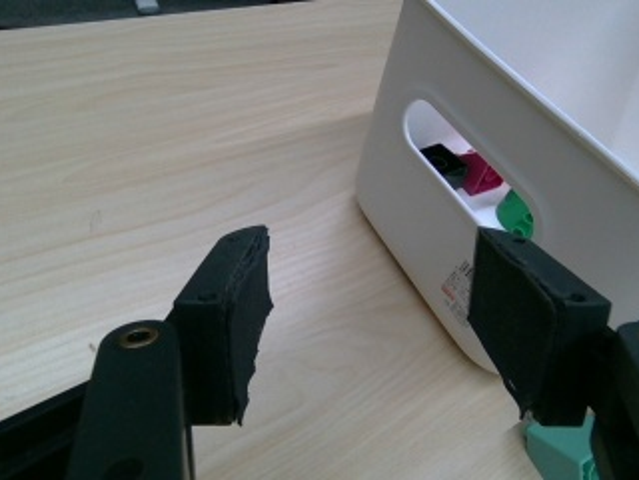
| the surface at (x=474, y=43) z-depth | 0.16 m |
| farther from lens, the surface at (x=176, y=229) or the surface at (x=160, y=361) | the surface at (x=176, y=229) |
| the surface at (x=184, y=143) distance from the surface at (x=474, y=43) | 0.22 m |
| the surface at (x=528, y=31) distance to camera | 0.28 m |
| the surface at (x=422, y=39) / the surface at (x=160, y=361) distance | 0.17 m |
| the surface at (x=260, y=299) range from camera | 0.09 m |
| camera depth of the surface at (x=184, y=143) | 0.31 m |
